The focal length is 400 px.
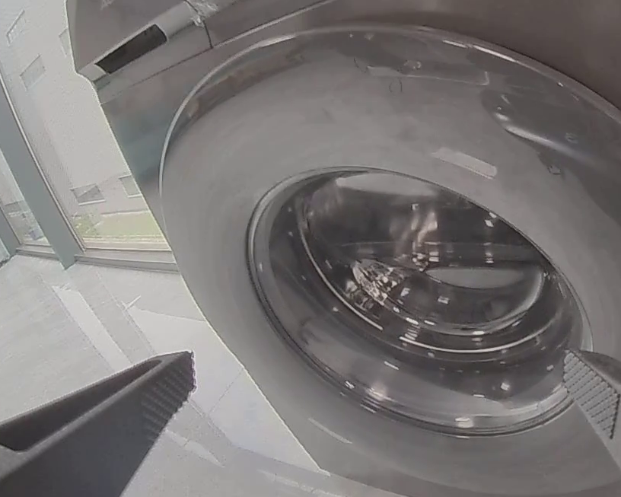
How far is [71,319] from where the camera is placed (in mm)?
1727

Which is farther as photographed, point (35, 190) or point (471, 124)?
point (35, 190)

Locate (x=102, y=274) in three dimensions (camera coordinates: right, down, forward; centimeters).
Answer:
(-112.0, 17.2, 209.1)

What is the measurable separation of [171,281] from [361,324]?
4.519 feet

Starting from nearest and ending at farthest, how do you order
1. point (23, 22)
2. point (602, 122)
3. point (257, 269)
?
point (602, 122), point (257, 269), point (23, 22)

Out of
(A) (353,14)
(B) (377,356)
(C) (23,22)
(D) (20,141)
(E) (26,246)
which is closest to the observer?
(A) (353,14)

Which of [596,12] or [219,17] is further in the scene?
[219,17]

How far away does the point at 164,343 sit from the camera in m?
1.31

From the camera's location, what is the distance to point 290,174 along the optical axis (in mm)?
305

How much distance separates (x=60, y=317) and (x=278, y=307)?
1.79m

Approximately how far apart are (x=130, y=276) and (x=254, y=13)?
1901 millimetres

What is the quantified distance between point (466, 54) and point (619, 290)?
0.19m

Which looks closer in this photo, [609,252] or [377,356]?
[609,252]

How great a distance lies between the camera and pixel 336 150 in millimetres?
268

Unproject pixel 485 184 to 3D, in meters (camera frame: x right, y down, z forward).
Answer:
(0.108, -0.037, 0.228)

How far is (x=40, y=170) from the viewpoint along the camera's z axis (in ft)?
7.16

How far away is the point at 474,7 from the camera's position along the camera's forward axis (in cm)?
16.5

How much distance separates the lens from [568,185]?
0.20 metres

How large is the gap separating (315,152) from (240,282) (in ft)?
0.60

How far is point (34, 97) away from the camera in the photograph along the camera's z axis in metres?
1.83

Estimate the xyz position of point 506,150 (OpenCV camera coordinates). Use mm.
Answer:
(114, -54, 208)

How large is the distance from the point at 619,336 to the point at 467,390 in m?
0.19

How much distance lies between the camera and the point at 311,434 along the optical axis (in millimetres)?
624
